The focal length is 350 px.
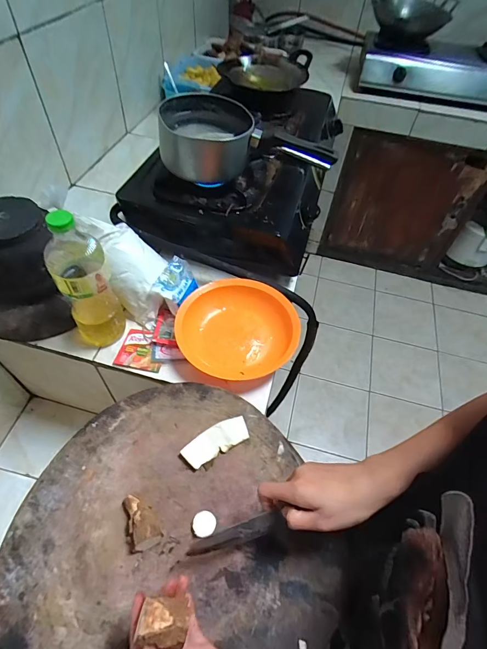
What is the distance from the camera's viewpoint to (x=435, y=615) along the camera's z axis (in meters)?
0.247

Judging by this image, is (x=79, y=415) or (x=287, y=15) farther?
(x=287, y=15)

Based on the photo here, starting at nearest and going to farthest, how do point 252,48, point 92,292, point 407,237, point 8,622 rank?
point 8,622 → point 92,292 → point 252,48 → point 407,237

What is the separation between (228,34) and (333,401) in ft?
4.703

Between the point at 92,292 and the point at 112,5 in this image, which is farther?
the point at 112,5

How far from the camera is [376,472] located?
1.126ft

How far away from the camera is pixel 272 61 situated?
897mm

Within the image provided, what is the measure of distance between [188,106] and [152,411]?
0.549 metres

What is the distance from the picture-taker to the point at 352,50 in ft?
5.021

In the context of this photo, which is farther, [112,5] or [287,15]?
[287,15]

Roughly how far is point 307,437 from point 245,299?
836 millimetres

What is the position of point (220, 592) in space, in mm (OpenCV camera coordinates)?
(-24, 282, 366)

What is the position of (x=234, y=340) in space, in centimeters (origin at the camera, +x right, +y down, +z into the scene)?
(-1.5, 2.9, 61.8)

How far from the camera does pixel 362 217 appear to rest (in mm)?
1654

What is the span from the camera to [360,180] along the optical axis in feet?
4.932

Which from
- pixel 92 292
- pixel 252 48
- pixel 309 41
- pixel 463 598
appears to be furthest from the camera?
pixel 309 41

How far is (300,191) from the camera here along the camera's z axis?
0.823 m

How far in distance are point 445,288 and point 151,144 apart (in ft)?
5.100

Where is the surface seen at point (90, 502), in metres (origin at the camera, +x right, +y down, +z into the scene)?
(-0.180, 0.209, 0.410)

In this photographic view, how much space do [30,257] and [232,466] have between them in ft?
1.375

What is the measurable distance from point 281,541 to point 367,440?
1.010 metres

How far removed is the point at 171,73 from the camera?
102.9 centimetres

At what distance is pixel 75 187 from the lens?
2.644ft
